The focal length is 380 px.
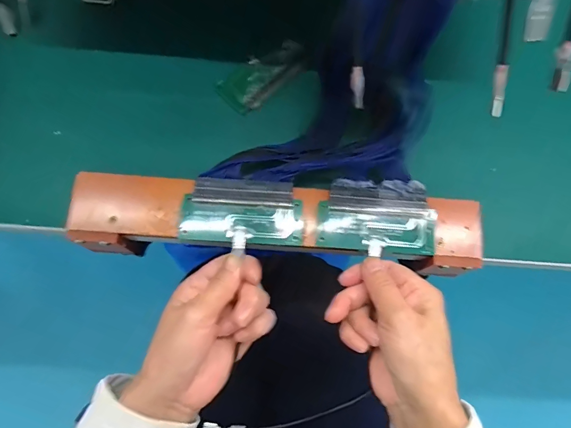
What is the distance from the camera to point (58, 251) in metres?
1.33

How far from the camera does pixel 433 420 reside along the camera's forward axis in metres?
0.24

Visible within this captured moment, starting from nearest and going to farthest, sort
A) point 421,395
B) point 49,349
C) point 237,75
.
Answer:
point 421,395 → point 237,75 → point 49,349

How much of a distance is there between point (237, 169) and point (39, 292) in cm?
138.5

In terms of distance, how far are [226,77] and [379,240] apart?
20.1cm

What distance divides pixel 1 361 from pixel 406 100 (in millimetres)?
1760

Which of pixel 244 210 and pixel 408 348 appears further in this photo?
pixel 244 210

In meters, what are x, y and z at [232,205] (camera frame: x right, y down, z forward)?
(-0.044, -0.007, 0.314)

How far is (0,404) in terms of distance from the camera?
59.33 inches

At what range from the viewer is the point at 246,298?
28.1 cm

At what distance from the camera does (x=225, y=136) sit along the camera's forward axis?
0.36 metres

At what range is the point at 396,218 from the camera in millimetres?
313

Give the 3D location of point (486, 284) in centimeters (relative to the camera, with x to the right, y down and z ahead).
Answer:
(79.4, 27.8, 147.4)

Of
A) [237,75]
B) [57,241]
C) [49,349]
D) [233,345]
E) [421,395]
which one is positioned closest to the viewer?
[421,395]

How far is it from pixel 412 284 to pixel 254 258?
12.4 centimetres

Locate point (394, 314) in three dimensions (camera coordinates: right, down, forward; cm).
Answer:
(7.6, 7.0, 25.9)

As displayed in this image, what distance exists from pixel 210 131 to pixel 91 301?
4.501 ft

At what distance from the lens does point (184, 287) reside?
292 millimetres

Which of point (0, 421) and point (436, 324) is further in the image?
point (0, 421)

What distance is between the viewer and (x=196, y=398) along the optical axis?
26.9 cm

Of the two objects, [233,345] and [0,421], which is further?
[0,421]

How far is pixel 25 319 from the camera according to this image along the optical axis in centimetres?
139.9

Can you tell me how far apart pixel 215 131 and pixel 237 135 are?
0.86 inches
